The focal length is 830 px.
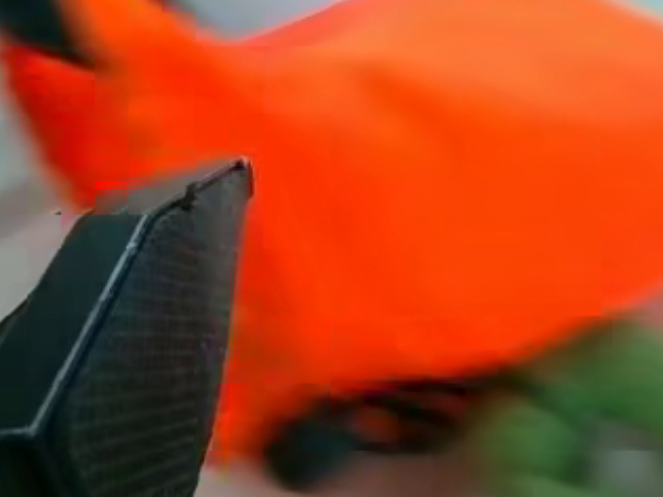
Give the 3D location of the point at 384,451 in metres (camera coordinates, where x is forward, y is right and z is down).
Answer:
(0.174, 0.011, 0.040)

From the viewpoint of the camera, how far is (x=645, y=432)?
0.166 m

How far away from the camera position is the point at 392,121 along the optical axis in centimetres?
18.7

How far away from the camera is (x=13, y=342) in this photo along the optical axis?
0.221ft

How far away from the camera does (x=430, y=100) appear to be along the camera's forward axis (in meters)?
0.192

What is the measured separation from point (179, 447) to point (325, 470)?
9.3 centimetres

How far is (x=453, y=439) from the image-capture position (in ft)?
0.571

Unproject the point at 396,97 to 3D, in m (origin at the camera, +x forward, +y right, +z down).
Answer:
(0.190, 0.015, -0.035)

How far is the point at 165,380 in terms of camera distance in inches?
3.08

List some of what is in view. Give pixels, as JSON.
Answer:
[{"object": "pouch", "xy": [424, 167]}]

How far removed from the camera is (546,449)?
16.2 centimetres

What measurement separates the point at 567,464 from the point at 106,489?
0.380 feet

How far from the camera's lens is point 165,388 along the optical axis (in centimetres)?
7.8

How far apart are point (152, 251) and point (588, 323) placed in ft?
0.396
